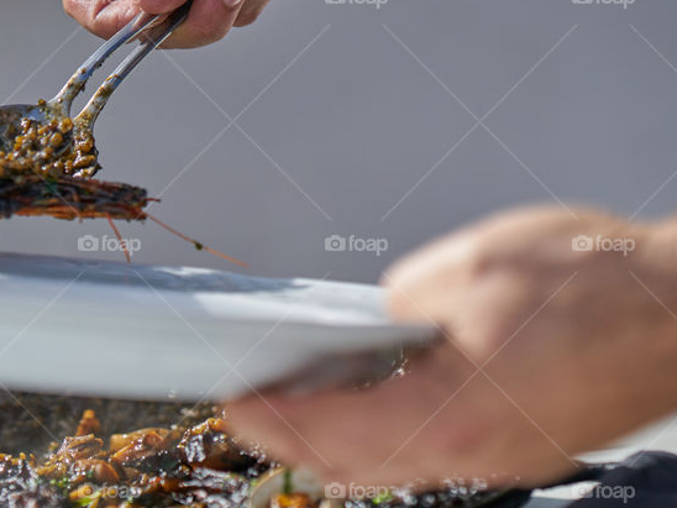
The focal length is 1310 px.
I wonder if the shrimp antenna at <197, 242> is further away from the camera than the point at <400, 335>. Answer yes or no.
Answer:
Yes.
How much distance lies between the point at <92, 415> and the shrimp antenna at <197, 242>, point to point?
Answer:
6.1 in.
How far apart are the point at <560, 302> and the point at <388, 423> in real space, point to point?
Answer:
3.0 in.
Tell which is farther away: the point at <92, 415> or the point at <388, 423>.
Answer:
The point at <92, 415>.
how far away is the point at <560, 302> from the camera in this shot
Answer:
18.4 in.
